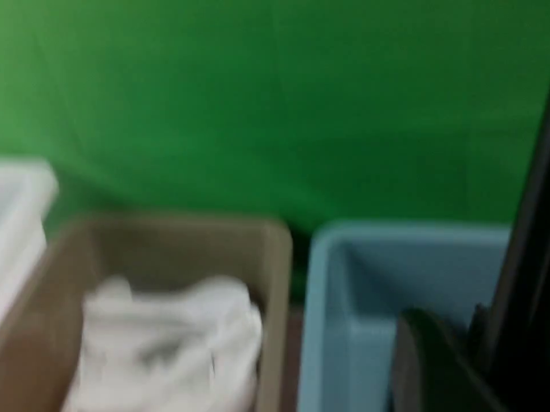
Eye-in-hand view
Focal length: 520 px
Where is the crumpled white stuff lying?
In the brown bin
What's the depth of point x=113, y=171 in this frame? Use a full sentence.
Looking through the camera, point x=113, y=171 is about 18.0in away.
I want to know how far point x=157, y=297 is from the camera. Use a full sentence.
The depth at point x=157, y=297 is 19.6in.
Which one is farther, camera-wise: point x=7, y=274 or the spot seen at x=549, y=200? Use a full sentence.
Of point x=7, y=274 and the spot seen at x=549, y=200, the one farther from the camera is point x=7, y=274.
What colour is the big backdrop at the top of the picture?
Green
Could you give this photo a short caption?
A blurry view of open bins, one with crumpled white material inside.
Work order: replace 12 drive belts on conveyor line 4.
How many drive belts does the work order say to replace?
12 drive belts
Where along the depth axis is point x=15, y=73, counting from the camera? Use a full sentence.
The z-distance from the camera to point x=15, y=73 is 16.2in.
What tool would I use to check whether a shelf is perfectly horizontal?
A spirit level
